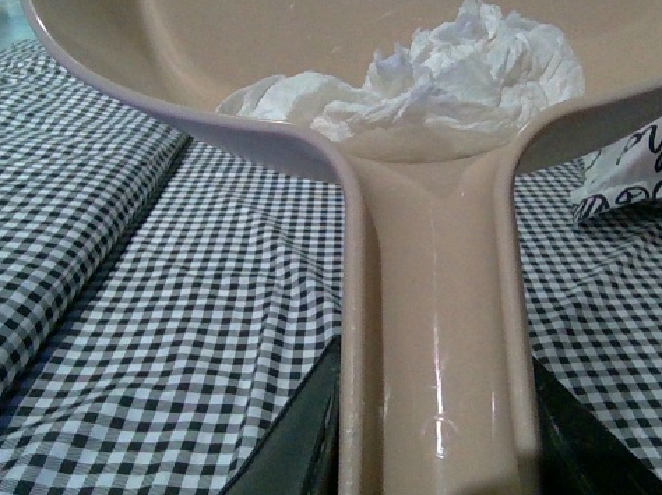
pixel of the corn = Corn not found
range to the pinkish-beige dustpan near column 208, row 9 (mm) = 193
